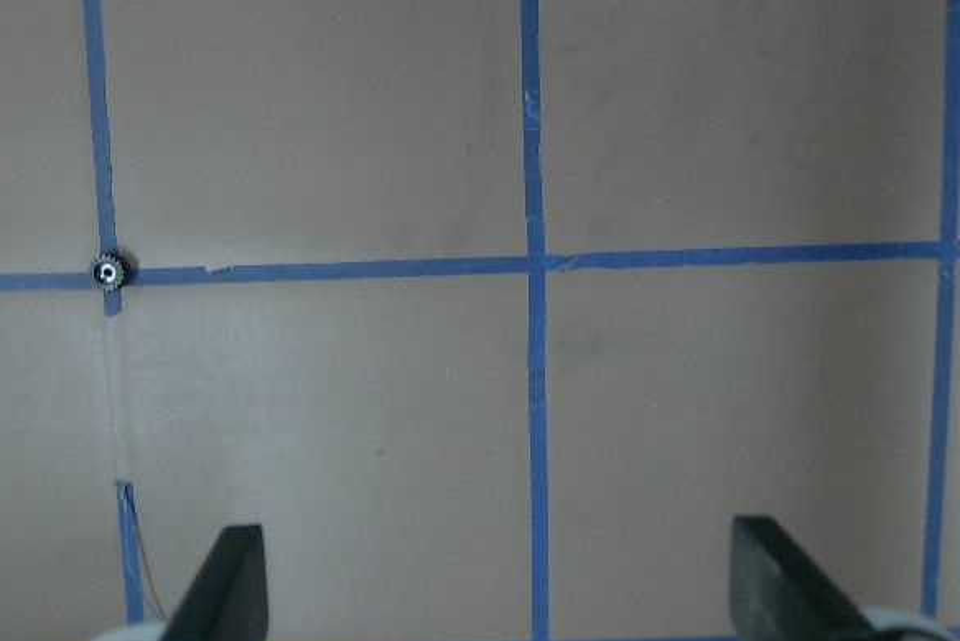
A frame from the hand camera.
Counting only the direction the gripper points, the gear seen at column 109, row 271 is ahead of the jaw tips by 28 centimetres.
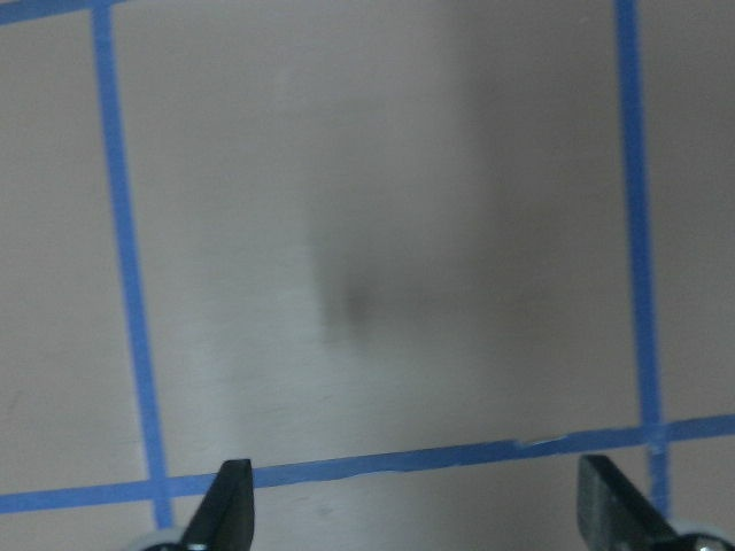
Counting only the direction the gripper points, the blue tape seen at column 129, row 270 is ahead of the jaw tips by 11 centimetres.
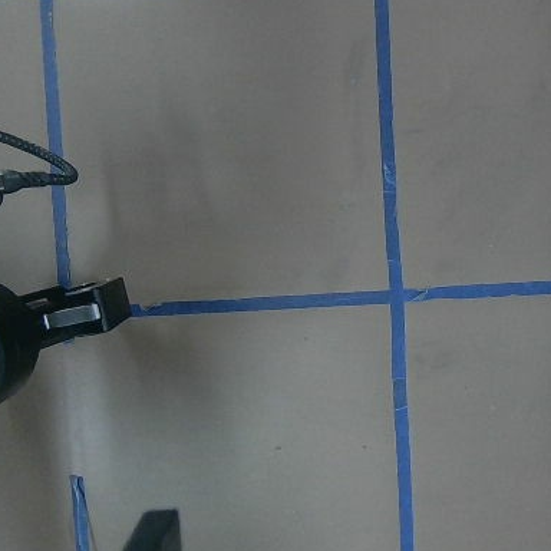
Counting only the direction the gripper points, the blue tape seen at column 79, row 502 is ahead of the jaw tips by 33 centimetres.
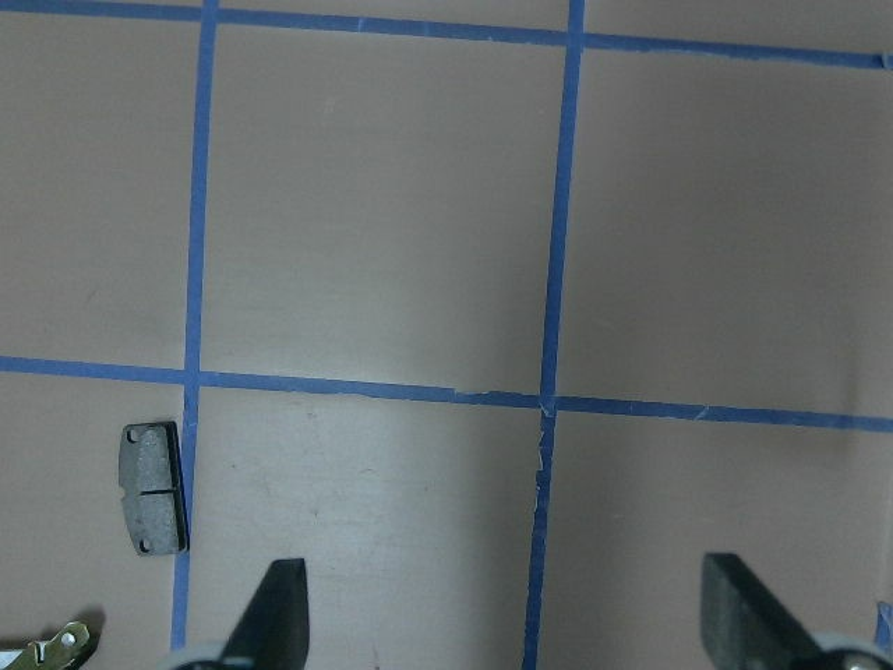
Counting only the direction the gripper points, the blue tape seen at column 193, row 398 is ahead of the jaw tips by 28 centimetres.
